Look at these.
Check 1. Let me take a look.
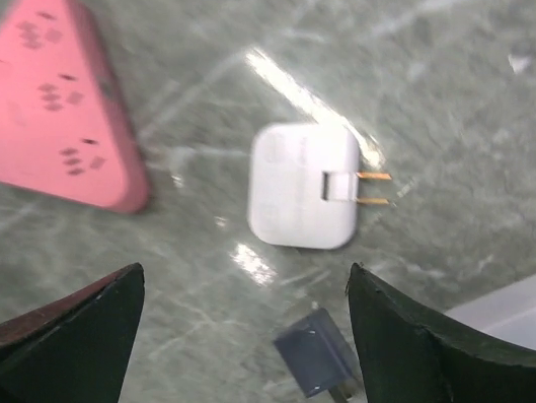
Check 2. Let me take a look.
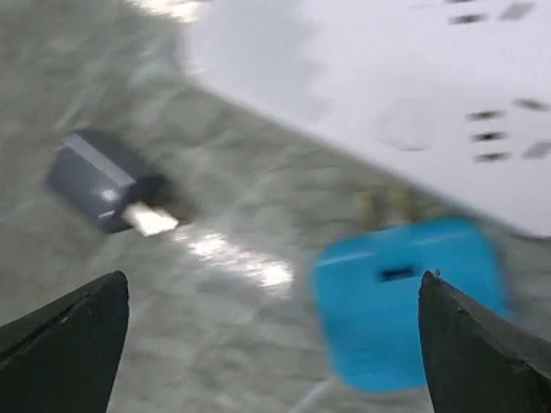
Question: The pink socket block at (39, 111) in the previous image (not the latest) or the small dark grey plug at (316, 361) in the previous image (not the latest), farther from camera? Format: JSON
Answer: {"result": "pink socket block"}

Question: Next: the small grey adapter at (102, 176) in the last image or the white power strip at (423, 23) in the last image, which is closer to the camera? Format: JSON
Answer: {"result": "white power strip"}

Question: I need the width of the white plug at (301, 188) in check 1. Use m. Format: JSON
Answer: {"result_m": 0.057}

